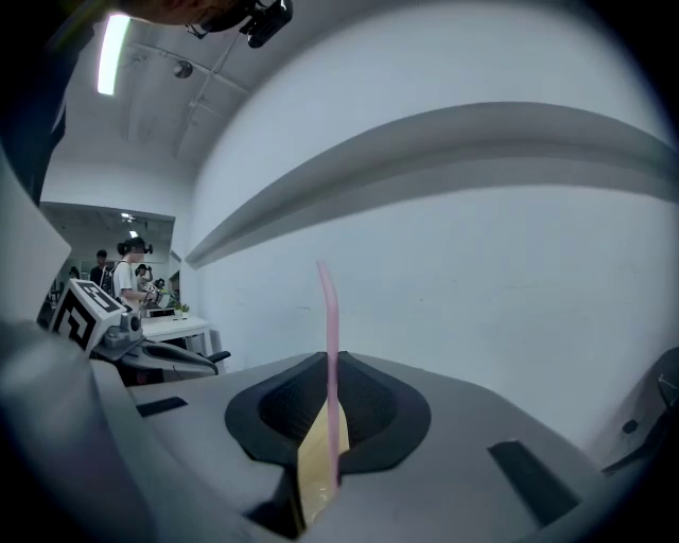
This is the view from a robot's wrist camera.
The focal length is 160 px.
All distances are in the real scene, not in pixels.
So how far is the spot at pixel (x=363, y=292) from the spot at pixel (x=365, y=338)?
6.3 in
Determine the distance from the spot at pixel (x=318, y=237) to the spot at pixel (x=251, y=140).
30.4 in
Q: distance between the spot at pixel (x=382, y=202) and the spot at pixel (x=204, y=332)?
64.8 in
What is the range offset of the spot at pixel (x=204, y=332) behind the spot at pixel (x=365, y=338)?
23.1 in
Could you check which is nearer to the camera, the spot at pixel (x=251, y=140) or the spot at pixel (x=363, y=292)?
The spot at pixel (x=363, y=292)
